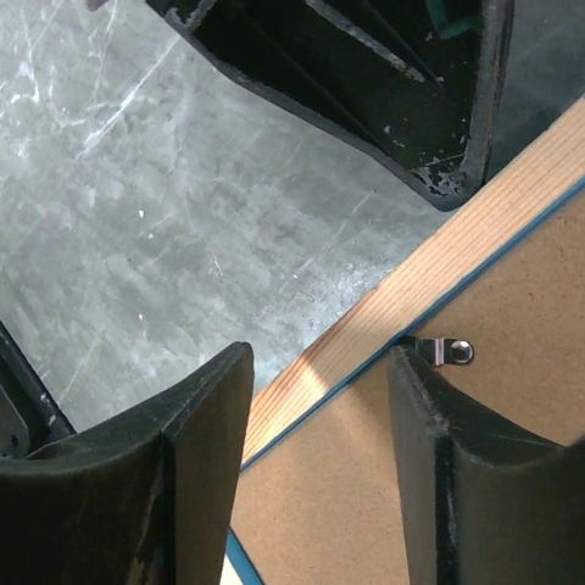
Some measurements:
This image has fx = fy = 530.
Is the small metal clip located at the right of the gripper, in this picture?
yes
